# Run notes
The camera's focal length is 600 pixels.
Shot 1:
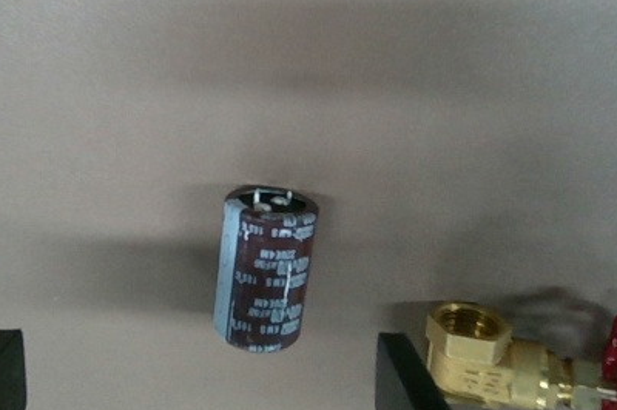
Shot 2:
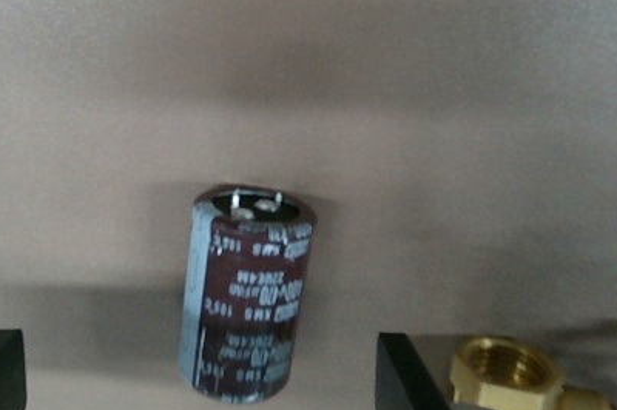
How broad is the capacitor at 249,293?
2.8 cm

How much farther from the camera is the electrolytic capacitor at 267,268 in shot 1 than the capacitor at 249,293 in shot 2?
4.5 cm

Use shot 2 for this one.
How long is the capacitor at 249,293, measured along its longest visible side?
5.2 cm

